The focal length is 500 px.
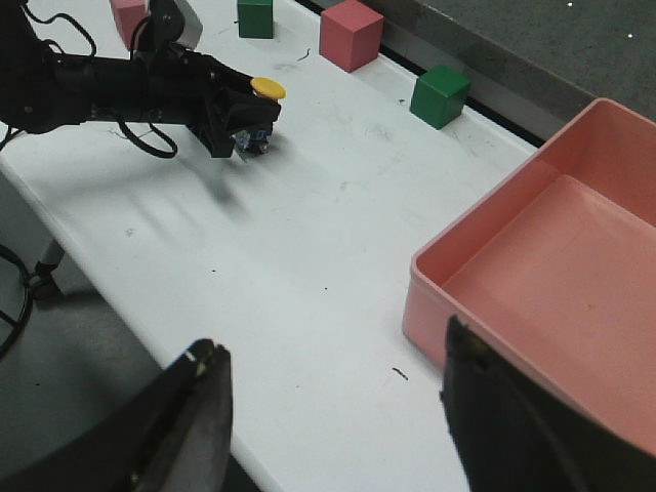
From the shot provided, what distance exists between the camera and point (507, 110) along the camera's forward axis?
61.6 cm

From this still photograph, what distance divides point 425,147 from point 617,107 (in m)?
0.198

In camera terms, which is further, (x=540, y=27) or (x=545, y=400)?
(x=540, y=27)

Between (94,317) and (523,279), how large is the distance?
1101 mm

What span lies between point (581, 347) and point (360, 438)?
21.5 centimetres

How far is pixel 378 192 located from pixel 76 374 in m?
0.961

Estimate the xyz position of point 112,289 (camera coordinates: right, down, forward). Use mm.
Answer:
(-192, 50, 460)

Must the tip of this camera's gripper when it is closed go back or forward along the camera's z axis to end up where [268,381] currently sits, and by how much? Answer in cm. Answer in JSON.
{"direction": "forward", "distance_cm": 30.1}

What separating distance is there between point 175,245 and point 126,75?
0.160 m

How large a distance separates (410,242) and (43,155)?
404 millimetres

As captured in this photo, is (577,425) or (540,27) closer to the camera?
(577,425)

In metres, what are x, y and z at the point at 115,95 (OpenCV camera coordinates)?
(-0.183, -0.121, 0.444)

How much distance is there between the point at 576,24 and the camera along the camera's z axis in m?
0.614

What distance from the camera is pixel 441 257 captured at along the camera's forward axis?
16.71 inches

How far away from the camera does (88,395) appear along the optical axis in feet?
3.765

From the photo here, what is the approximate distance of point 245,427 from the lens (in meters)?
0.394

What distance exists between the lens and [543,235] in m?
0.525

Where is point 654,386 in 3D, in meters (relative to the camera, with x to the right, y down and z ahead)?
(0.281, 0.130, 0.433)

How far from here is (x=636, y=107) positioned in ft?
1.710

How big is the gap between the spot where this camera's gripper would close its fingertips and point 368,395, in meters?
0.317

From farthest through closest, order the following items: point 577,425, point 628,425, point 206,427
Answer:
point 628,425
point 206,427
point 577,425

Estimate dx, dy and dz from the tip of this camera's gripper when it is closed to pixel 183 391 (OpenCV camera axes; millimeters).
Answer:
(-27, -5, -28)

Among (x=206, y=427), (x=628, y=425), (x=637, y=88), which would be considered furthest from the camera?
(x=637, y=88)

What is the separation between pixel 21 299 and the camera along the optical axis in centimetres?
128.2

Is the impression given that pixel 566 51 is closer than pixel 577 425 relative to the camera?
No

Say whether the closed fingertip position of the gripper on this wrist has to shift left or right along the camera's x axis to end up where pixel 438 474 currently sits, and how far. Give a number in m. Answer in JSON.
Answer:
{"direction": "right", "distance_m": 0.082}

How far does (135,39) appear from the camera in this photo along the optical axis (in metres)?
0.471
